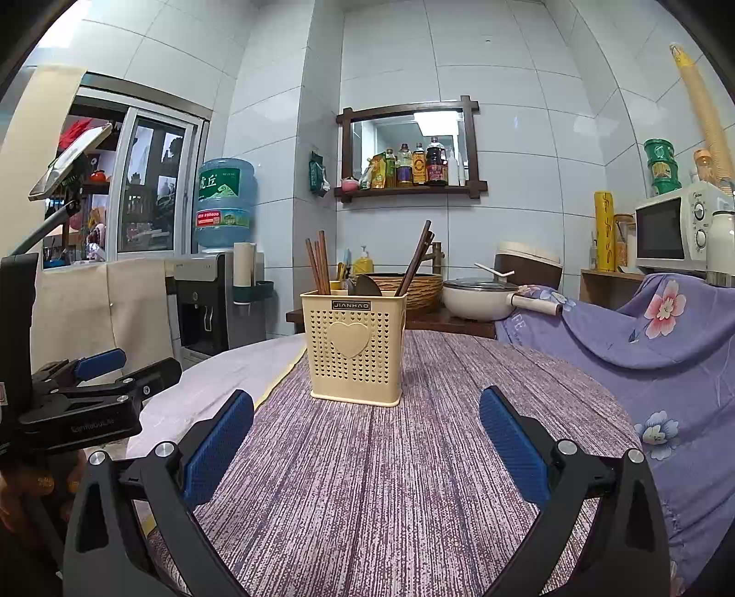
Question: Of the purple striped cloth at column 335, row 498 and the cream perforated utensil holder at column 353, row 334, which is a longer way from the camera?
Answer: The cream perforated utensil holder

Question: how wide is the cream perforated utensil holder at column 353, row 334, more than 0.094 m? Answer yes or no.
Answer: Yes

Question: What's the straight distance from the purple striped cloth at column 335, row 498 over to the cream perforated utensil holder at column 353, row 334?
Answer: 21.0 cm

